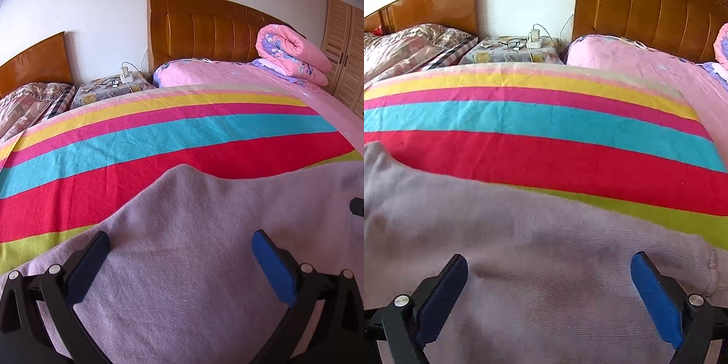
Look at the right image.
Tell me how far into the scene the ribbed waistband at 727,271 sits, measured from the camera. 102mm
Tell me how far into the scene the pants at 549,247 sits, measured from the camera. 130mm
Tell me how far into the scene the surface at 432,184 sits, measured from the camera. 161mm
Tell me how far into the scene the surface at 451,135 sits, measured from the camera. 220mm
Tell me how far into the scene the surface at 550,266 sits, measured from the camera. 122mm
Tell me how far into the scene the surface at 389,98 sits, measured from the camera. 291mm
